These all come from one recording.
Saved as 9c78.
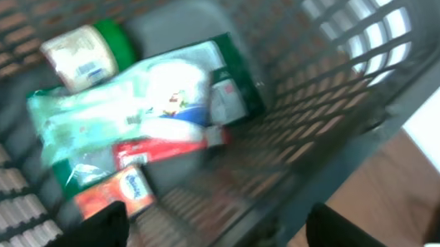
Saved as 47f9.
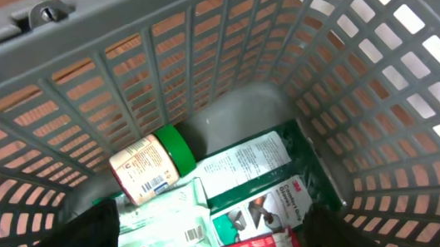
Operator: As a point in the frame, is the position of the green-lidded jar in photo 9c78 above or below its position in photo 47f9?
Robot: above
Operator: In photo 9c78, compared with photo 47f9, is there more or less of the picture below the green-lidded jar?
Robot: more
